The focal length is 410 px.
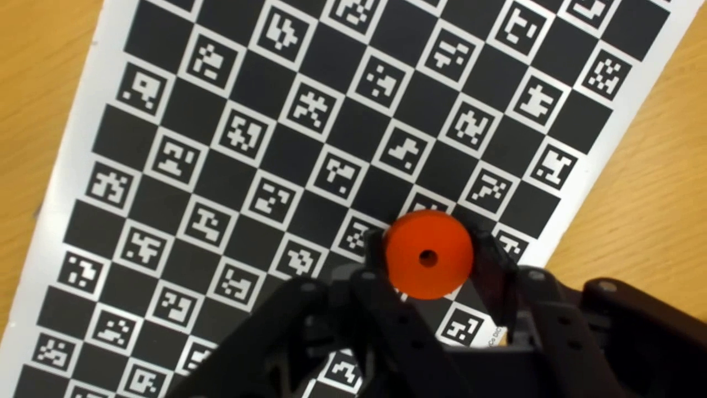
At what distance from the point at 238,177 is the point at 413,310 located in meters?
0.093

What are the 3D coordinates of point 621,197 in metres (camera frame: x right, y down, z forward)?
(0.117, -0.002, 0.178)

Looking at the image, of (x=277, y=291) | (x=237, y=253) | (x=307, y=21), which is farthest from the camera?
(x=237, y=253)

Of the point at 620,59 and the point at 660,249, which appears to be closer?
the point at 620,59

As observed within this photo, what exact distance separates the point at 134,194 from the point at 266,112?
0.203ft

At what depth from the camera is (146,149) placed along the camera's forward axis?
15.6cm

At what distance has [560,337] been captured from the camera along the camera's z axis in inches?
3.58

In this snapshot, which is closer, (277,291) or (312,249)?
(277,291)

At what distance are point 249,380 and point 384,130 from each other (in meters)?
0.105

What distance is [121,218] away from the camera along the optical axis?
0.532 ft

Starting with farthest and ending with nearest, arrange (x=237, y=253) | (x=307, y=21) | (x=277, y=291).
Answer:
1. (x=237, y=253)
2. (x=307, y=21)
3. (x=277, y=291)

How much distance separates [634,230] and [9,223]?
0.922 ft

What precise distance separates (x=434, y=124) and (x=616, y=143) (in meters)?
0.076

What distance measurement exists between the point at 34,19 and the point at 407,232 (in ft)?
0.568

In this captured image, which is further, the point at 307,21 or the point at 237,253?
the point at 237,253

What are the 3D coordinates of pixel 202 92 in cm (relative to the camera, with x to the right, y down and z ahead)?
(-5.7, -4.1, 15.2)

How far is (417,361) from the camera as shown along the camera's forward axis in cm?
8.2

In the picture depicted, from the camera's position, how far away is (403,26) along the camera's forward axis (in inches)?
5.94

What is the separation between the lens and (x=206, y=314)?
0.175 m

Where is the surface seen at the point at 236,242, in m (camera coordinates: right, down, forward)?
(-0.049, 0.017, 0.168)

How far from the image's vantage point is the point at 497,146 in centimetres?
16.4

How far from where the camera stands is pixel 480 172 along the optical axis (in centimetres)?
16.6

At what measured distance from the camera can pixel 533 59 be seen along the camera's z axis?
0.156m
